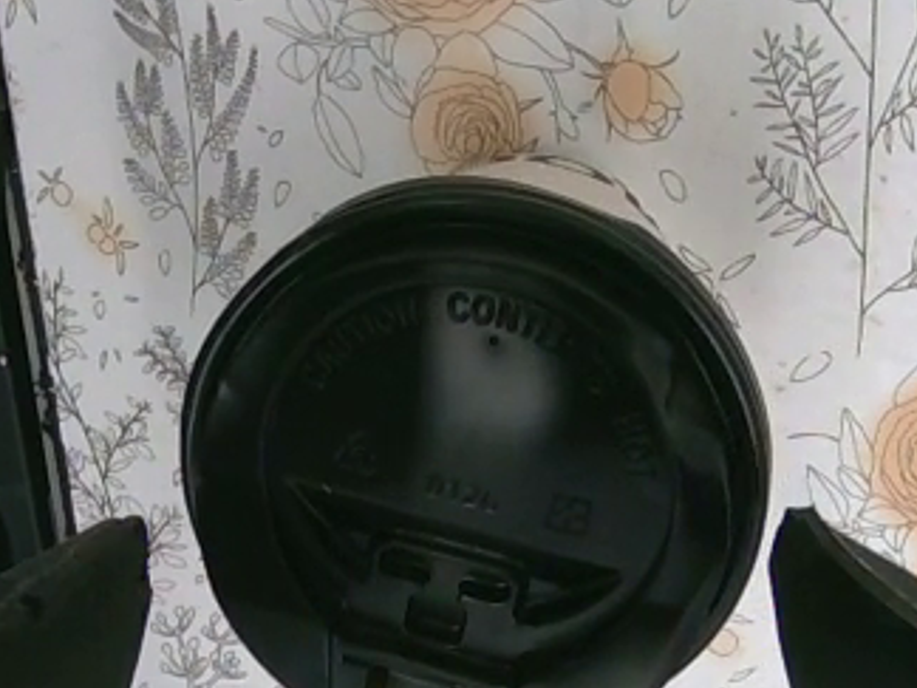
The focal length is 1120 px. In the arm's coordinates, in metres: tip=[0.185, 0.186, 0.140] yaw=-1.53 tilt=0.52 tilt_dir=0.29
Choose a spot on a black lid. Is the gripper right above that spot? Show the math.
Black lid: pixel (476, 431)
Where the gripper would land: (464, 510)
Gap right in the image ~ 0.001 m
Gap up in the image ~ 0.012 m
Image right, in the arm's axes = (cos(yaw), sin(yaw)) = (cos(-1.53), sin(-1.53)) = (0.041, -0.999)
Image up, in the arm's axes = (-sin(yaw), cos(yaw)) = (0.999, 0.041)
Move = gap right * image right + gap up * image up = 0.001 * (0.041, -0.999) + 0.012 * (0.999, 0.041) = (0.012, -0.001) m
Target = tip + move = (0.185, 0.186) + (0.012, -0.001) = (0.197, 0.185) m
Distance to move = sqrt(0.012**2 + (-0.001)**2) = 0.012 m
Lined up (within 0.02 m)? 0.012 < 0.02, so yes
